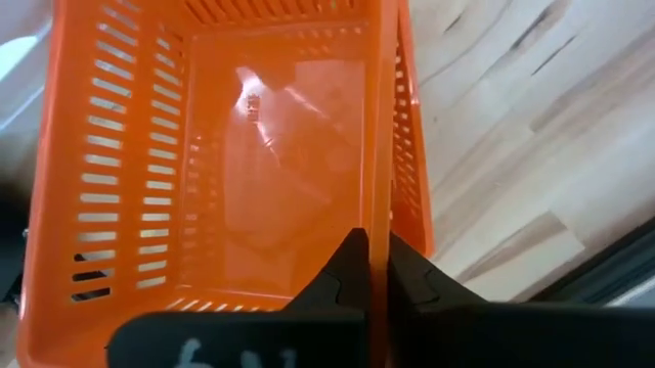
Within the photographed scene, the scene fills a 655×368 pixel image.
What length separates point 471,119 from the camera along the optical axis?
226 millimetres

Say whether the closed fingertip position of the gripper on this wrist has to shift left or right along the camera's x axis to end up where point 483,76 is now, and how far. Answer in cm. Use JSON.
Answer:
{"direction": "right", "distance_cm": 9.2}

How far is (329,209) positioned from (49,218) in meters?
0.12

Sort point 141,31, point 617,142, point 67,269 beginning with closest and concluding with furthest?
point 67,269, point 141,31, point 617,142

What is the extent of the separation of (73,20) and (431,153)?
210 mm

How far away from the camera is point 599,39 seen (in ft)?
0.67

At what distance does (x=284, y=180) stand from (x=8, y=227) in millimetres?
234

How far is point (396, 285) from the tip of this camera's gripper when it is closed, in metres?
0.04

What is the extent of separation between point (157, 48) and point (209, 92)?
3.5 centimetres

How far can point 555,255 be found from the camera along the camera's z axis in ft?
0.82

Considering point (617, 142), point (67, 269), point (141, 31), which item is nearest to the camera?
point (67, 269)

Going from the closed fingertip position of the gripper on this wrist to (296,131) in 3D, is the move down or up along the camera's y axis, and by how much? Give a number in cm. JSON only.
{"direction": "up", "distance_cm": 4.9}

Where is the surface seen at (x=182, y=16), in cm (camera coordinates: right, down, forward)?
(-8.6, -10.0, 19.4)

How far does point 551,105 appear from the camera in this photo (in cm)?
21.8

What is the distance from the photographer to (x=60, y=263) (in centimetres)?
13.5

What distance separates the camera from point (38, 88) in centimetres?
23.8

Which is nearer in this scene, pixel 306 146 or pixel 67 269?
pixel 67 269

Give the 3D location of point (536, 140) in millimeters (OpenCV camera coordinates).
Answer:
(143, -31, 226)

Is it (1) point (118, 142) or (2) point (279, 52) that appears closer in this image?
(1) point (118, 142)

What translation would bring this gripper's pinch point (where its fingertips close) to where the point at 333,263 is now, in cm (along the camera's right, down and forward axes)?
(-0.9, 0.0, -3.1)

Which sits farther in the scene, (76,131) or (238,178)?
(238,178)

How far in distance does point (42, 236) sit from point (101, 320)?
48 millimetres

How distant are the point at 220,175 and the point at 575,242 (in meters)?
0.26

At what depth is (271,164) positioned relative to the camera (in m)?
0.19

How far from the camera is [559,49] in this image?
208mm

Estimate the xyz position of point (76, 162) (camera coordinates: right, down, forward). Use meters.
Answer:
(-0.108, -0.010, 0.140)

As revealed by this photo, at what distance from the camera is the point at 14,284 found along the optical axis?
0.893 ft
